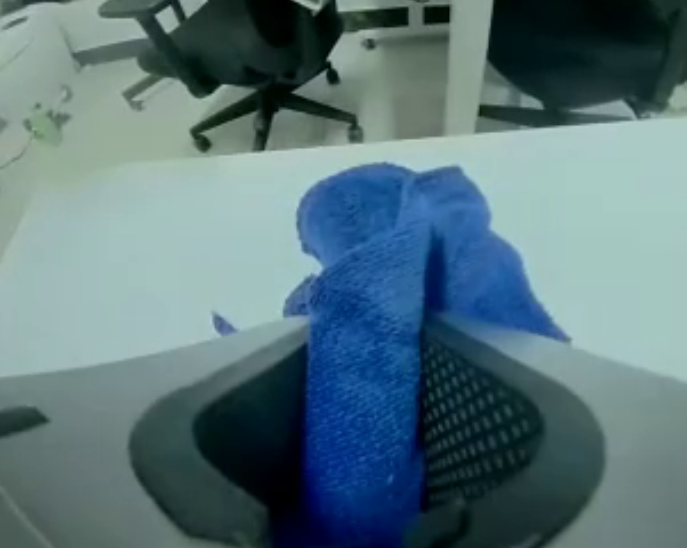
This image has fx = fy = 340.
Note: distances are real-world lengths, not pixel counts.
Prompt: How much distance lies between the point at [669, 147] and the point at [252, 343], point to point?
Response: 22.0 centimetres

Prompt: Could you estimate how far the point at [669, 147] is from the camera?
Response: 13.3 centimetres

Prompt: Need depth of the point at [103, 49] from the camera.
Response: 167.6 centimetres

Prompt: Where along the depth axis is the point at [252, 343], counting from the camera?
Response: 9.4 centimetres

Prompt: Say how far the point at [656, 179] is from the point at [537, 83].
Response: 56.9 centimetres

Prompt: For the point at [649, 318] and the point at [537, 83], whose distance to the camera is larger?
Response: the point at [537, 83]

Prompt: Where along the depth axis is the point at [656, 179], counting from the camera?
Response: 12.9 centimetres

